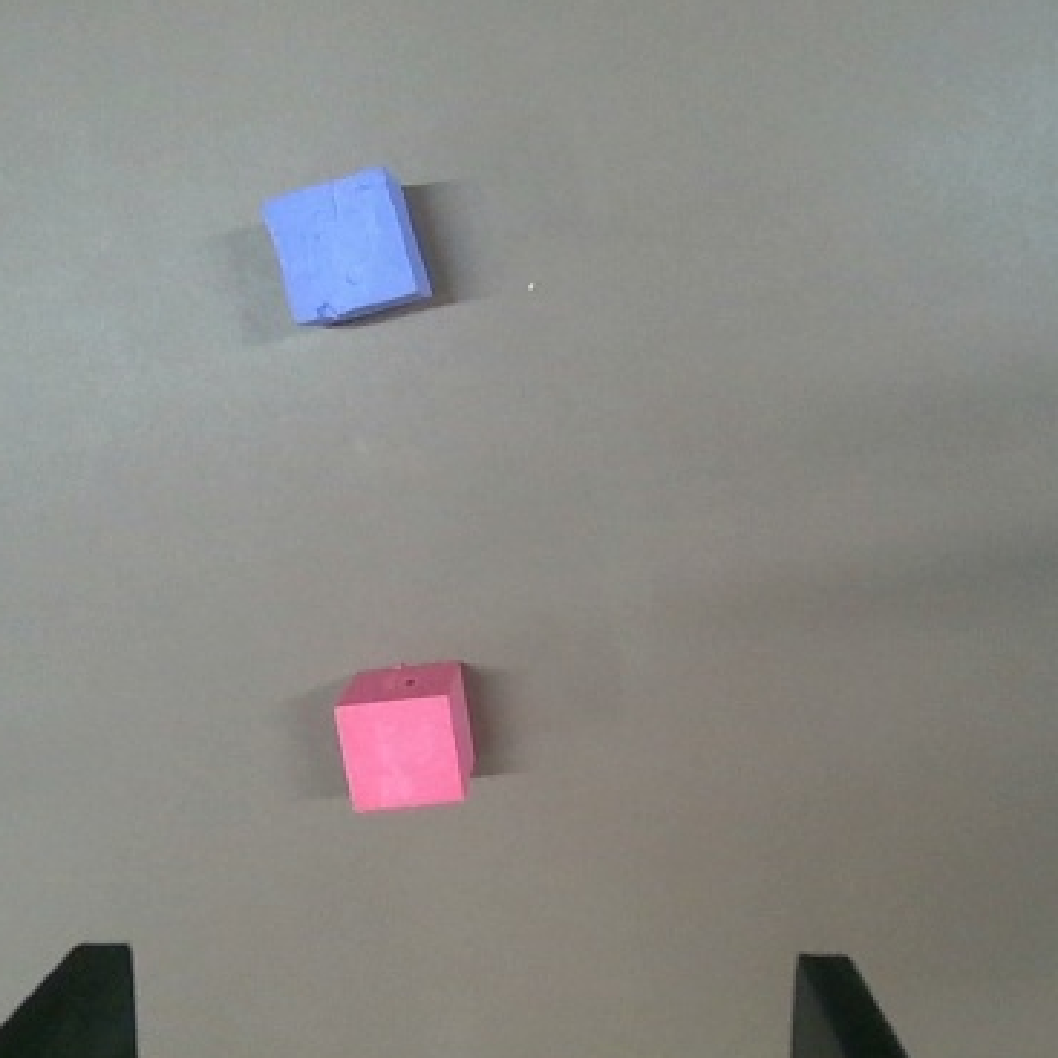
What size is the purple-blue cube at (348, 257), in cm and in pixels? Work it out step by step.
True size ≈ 6.3 cm
Endpoints: (326, 182), (366, 314)
Size in pixels = √((366 - 326)² + (314 - 182)²) = 138 px
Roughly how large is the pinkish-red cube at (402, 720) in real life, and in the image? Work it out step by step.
True size ≈ 7.5 cm
Endpoints: (396, 667), (412, 804)
Size in pixels = √((412 - 396)² + (804 - 667)²) = 138 px
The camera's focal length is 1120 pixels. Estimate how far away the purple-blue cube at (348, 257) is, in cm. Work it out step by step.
Depth = focal length × true size / size in pixels = 1120 × 6.3 / 138 = 51.1 cm
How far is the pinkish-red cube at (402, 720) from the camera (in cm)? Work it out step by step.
Depth = focal length × true size / size in pixels = 1120 × 7.5 / 138 = 60.9 cm
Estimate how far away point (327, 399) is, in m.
0.596
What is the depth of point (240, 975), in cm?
67.5
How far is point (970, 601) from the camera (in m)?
0.608
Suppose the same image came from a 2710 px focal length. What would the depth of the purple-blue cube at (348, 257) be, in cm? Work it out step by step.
Depth = focal length × true size / size in pixels = 2710 × 6.3 / 138 = 123.7 cm
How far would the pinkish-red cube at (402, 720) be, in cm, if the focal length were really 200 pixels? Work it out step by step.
Depth = focal length × true size / size in pixels = 200 × 7.5 / 138 = 10.9 cm
